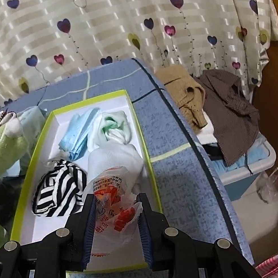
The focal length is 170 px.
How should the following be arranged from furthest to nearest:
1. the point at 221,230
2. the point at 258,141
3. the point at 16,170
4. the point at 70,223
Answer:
the point at 258,141
the point at 16,170
the point at 221,230
the point at 70,223

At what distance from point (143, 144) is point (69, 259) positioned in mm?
146

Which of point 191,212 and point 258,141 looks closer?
point 191,212

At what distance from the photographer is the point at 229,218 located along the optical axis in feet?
0.45

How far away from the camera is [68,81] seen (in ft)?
1.76

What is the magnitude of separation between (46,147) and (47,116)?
104 mm

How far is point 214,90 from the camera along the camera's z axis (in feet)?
2.21

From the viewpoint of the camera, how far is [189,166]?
18.9 centimetres

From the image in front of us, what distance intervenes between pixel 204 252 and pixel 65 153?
205 millimetres

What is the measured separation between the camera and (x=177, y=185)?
0.18m

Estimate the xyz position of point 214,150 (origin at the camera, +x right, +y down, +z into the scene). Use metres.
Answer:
(0.265, 0.034, 0.567)

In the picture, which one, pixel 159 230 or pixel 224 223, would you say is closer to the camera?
pixel 159 230

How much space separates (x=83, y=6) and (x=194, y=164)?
2.018 ft

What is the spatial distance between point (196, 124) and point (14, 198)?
48.1cm

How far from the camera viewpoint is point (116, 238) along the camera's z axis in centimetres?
10.3

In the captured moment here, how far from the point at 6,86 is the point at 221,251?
2.685 feet

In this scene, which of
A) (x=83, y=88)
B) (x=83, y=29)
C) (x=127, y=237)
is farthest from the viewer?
(x=83, y=29)

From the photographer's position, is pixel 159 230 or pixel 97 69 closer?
pixel 159 230

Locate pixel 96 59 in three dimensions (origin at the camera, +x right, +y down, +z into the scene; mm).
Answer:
(-156, -317, 621)

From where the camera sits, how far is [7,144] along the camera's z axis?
0.349 feet

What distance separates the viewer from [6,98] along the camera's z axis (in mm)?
562

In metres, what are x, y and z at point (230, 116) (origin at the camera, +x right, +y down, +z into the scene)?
(0.346, -0.087, 0.586)

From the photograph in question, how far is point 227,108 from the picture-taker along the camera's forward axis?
60.4 cm
